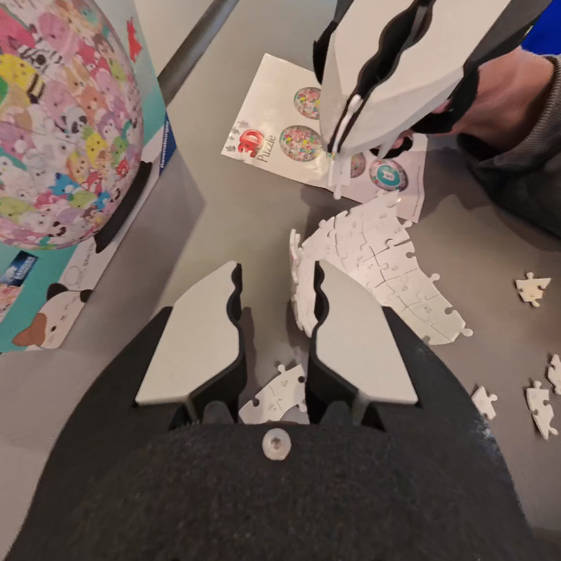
pixel <414, 170> camera distance (inches) ... 10.4
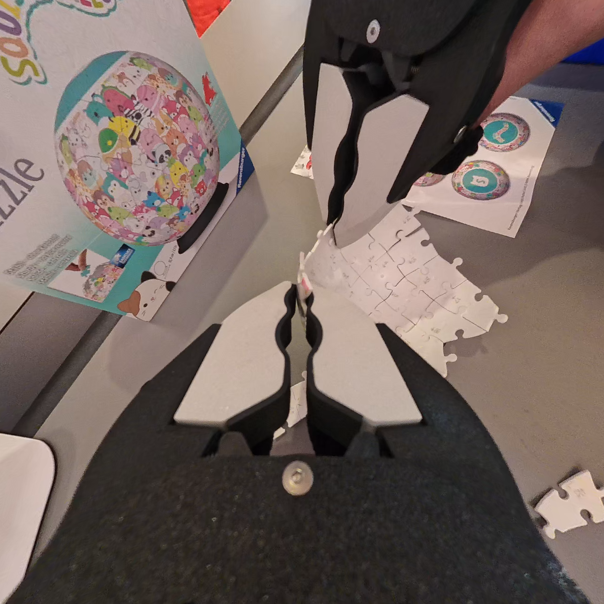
pixel <299, 340> camera distance (inches) ... 8.4
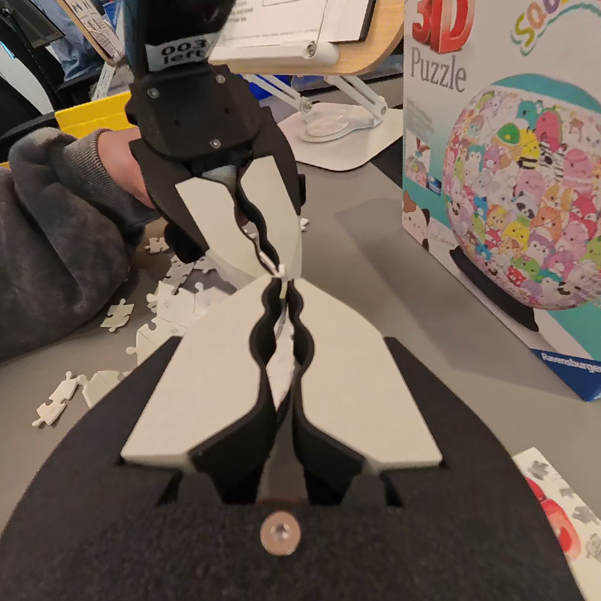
pixel <95, 120> camera distance (inches) ... 21.8
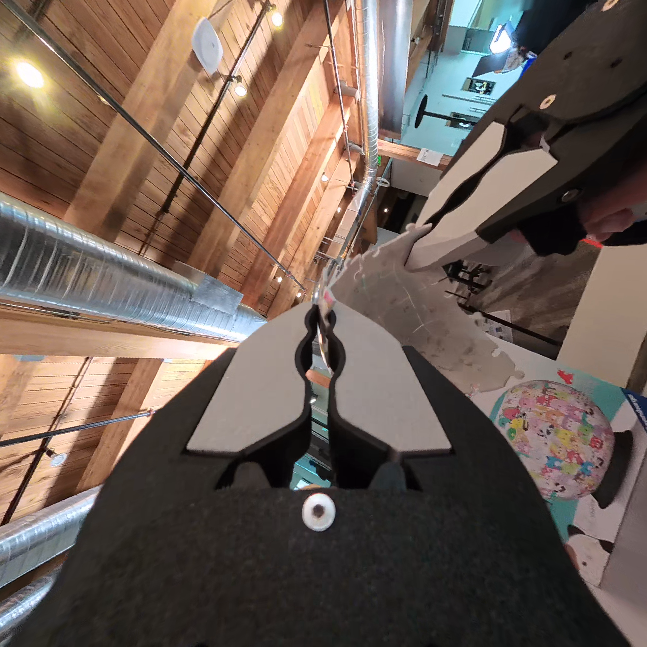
pixel <628, 270> camera distance (inches) ... 15.9
